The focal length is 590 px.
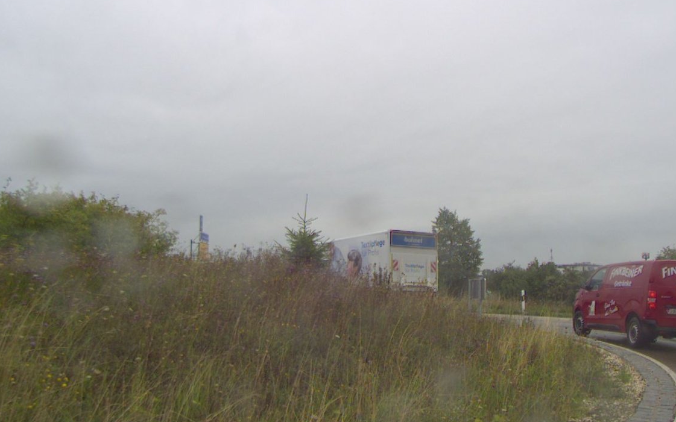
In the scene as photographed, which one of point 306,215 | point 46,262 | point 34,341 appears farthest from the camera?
point 306,215

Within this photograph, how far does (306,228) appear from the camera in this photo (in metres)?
12.1

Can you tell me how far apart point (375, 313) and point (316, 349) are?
84.3 inches

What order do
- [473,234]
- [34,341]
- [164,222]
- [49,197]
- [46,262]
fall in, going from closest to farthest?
1. [34,341]
2. [46,262]
3. [49,197]
4. [164,222]
5. [473,234]

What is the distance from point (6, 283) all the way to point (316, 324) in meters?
3.52

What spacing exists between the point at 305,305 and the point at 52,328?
3.28 meters

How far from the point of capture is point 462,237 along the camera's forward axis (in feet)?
130

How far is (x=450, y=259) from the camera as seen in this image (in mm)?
37485

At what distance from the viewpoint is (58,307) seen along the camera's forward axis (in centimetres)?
615

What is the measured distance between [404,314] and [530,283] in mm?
27129

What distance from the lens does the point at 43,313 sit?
595cm

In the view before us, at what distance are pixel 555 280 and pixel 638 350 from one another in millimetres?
24680

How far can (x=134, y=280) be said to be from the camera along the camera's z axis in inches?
280

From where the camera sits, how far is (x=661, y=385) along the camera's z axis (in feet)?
22.9

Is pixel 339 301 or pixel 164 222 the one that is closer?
pixel 339 301

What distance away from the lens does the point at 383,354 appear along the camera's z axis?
23.6ft

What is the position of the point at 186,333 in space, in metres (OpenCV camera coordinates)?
(-1.57, 1.22, 6.08)

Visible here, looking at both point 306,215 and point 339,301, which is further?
point 306,215

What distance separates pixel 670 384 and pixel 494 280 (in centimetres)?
3465

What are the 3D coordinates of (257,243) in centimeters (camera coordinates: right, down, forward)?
(-153, 60, 1129)

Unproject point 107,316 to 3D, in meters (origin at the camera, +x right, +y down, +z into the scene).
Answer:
(-2.41, 1.06, 6.16)

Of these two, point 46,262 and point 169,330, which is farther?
point 46,262

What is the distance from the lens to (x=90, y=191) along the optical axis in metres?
14.6
